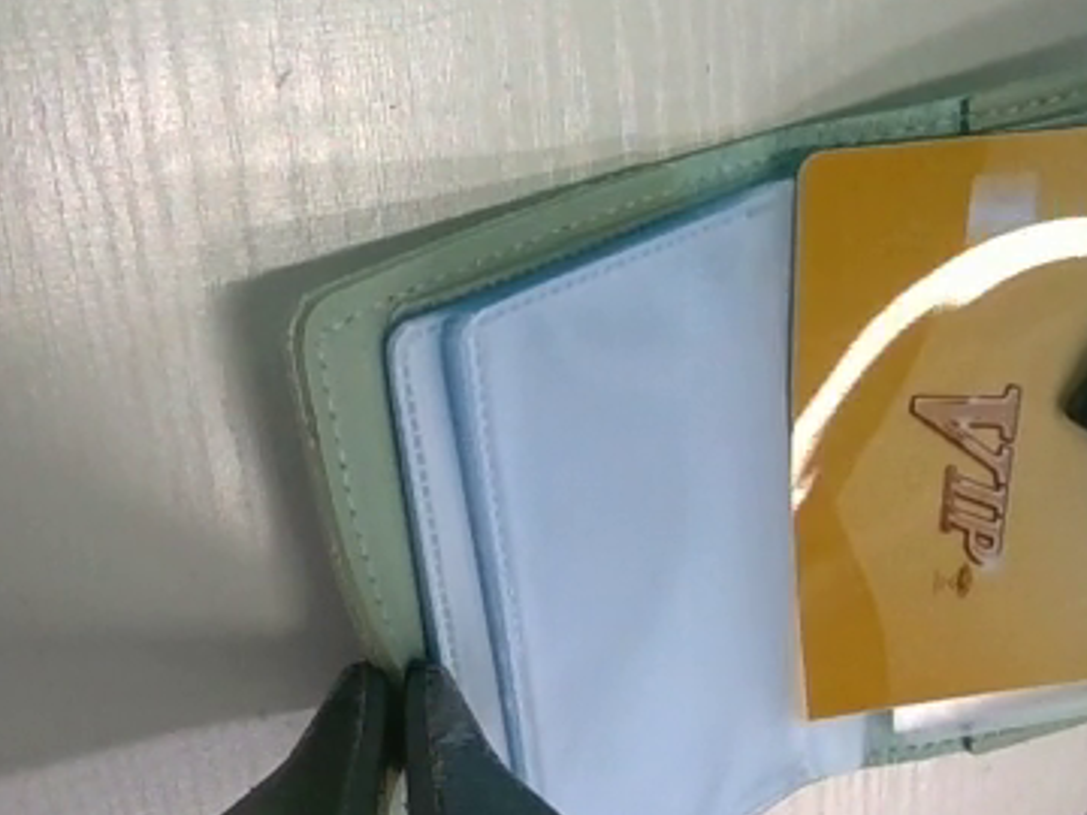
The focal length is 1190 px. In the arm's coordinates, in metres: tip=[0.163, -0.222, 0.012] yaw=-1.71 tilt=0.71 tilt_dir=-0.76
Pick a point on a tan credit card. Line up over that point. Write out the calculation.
Tan credit card: at (967, 526)
Where the gripper would land: (350, 677)
Error right in the picture ≈ 0.087 m
Error up in the picture ≈ 0.015 m
Picture right, in the arm's axes = (cos(yaw), sin(yaw)) = (cos(-1.71), sin(-1.71)) = (-0.139, -0.990)
Picture up, in the arm's axes = (-sin(yaw), cos(yaw)) = (0.990, -0.139)
Move = error right × picture right + error up × picture up = 0.087 × (-0.139, -0.990) + 0.015 × (0.990, -0.139) = (0.003, -0.088) m
Goal = tip + move = (0.163, -0.222) + (0.003, -0.088) = (0.166, -0.310) m
Distance to move = √(0.003² + (-0.088)²) = 0.088 m
Lined up to begin with (within 0.02 m)? 0.088 ≥ 0.02, so no
